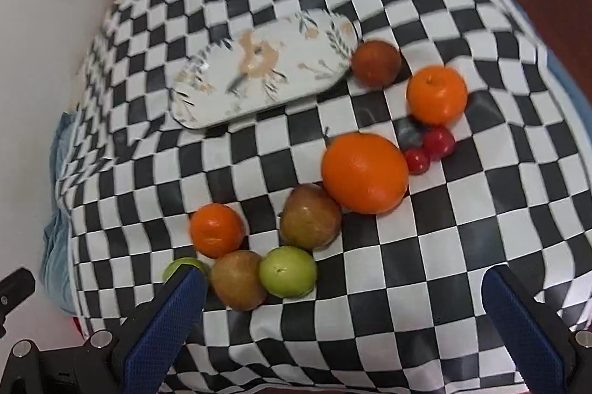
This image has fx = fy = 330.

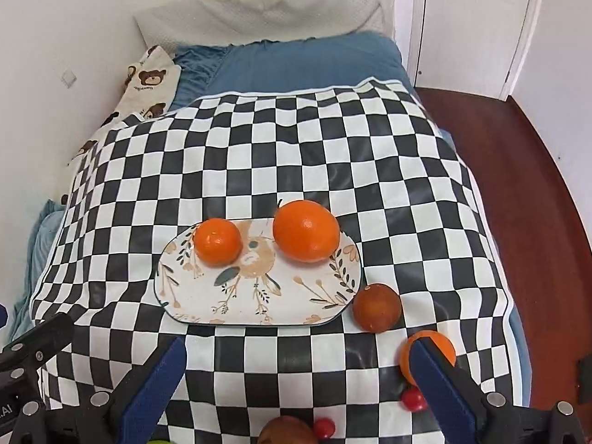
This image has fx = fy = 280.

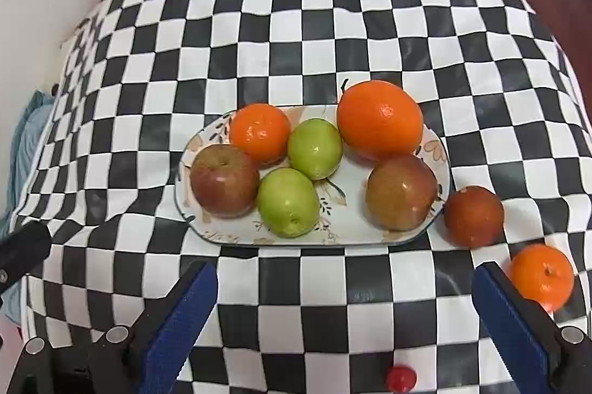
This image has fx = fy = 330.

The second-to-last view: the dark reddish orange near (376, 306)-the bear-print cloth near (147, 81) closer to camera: The dark reddish orange.
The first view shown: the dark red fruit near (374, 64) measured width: 5.6 cm.
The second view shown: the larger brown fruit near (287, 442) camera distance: 25.1 cm.
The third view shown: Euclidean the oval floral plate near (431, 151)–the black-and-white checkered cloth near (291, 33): 21.4 cm.
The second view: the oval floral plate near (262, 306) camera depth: 34.9 cm.
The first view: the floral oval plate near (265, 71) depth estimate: 43.1 cm.
